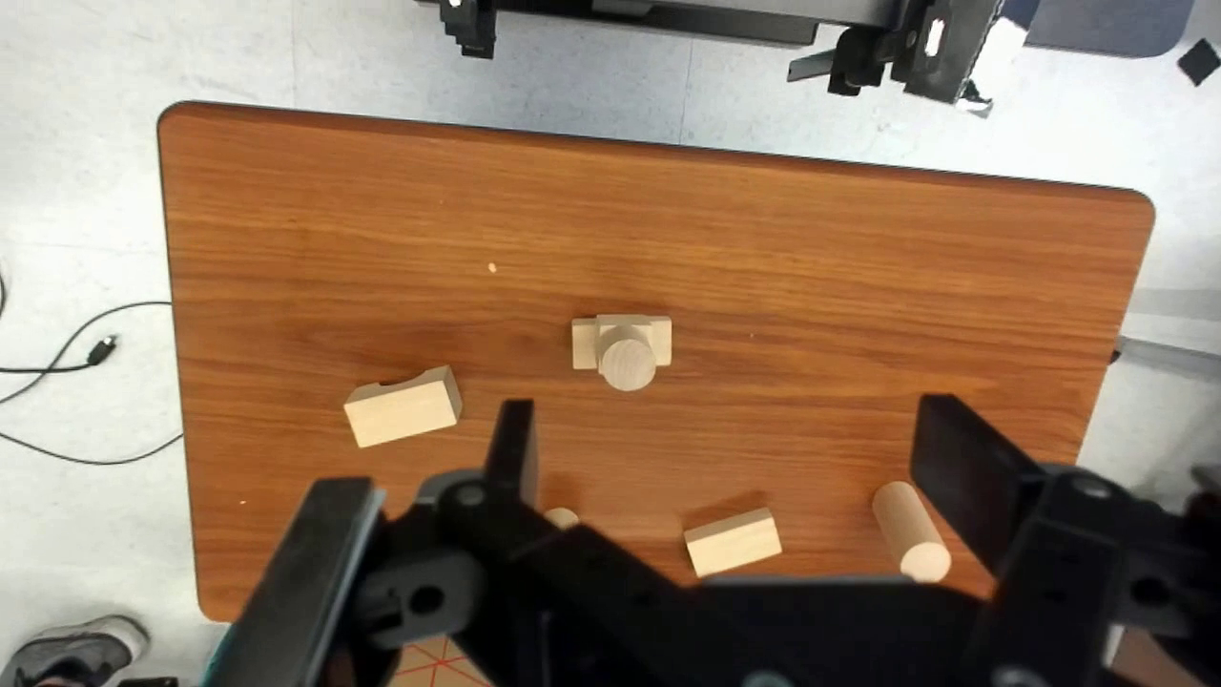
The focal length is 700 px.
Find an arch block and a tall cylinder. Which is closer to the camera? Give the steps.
Arch block: at (403, 407), depth ~ 42.7 cm
Tall cylinder: at (908, 530), depth ~ 50.0 cm
Comparison: 42.7 < 50.0
Closer to the camera: arch block
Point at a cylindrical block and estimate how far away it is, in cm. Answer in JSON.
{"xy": [628, 364], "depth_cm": 39.1}
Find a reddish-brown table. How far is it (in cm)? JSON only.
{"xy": [811, 266], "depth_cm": 45.1}
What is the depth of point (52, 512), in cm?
129.7
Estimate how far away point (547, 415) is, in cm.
47.8
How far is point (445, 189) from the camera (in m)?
0.419
